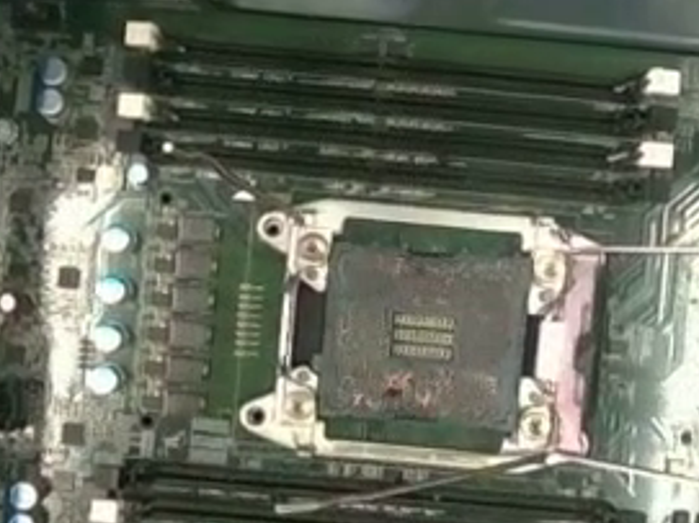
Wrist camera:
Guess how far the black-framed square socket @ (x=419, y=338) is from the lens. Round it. About 30 cm
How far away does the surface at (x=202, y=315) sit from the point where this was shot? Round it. About 30 cm
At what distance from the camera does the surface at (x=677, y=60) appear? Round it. About 31 cm
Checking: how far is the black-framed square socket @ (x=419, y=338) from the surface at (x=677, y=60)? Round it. About 11 cm
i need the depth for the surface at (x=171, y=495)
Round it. About 30 cm
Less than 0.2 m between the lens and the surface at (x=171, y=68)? No
